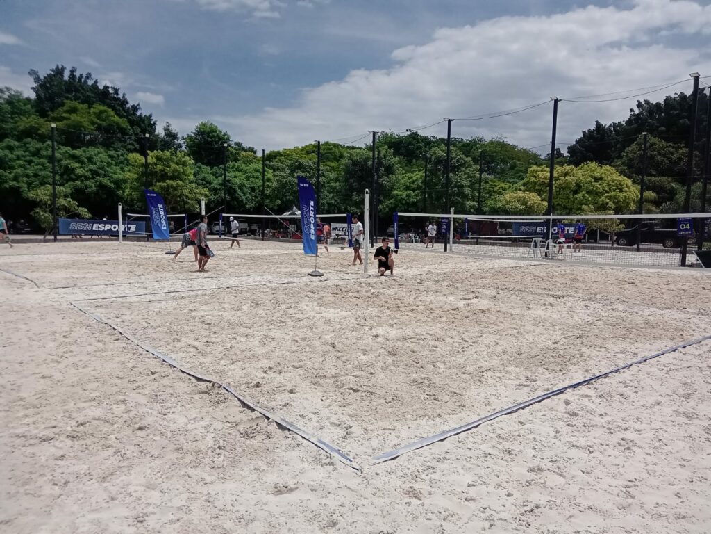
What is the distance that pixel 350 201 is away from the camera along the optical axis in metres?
38.7

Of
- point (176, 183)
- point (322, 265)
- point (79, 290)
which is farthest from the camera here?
point (176, 183)

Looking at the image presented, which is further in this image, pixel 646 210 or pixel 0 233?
pixel 646 210

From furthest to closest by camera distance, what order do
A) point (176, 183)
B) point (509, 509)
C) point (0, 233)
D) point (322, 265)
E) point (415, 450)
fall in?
1. point (176, 183)
2. point (0, 233)
3. point (322, 265)
4. point (415, 450)
5. point (509, 509)

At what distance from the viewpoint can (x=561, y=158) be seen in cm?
5359

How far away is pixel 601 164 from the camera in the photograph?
47250mm

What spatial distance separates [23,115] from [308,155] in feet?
92.6

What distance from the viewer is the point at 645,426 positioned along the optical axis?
3.76m

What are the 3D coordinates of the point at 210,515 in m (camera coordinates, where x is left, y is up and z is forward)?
(0.79, -1.36, 2.66)

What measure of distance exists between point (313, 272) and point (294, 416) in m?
8.54

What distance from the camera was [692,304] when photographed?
28.3 feet

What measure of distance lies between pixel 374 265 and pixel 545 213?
77.3ft

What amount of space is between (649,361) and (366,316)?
3694mm

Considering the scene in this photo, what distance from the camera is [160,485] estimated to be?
2.95 meters

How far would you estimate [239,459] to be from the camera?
3.29 meters

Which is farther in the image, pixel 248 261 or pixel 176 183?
pixel 176 183

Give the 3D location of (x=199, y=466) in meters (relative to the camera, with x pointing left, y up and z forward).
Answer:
(1.02, -1.31, 3.19)

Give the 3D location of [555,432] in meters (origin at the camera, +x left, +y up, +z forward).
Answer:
(-1.53, -1.26, 3.71)

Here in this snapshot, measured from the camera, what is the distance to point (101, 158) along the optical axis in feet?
122

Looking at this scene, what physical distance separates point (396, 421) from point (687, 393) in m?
2.72

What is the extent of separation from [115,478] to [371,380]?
7.76ft

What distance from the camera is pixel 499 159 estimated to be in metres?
52.2

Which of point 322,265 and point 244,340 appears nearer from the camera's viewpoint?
point 244,340
